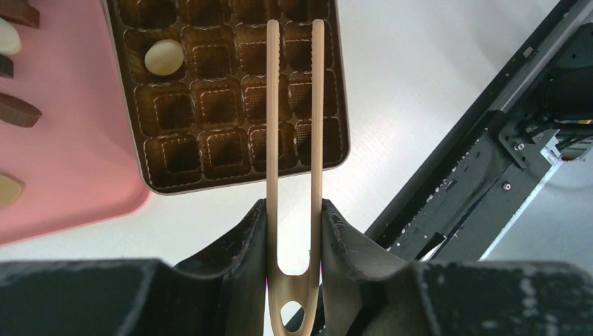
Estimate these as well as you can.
- Gripper's leading side when heading for the dark brown chocolate at pixel (x=19, y=113), camera view: left or right?
- left
- If this photo were mirrored left to right, would the dark brown chocolate at pixel (x=19, y=113) end up on the right half?
- yes
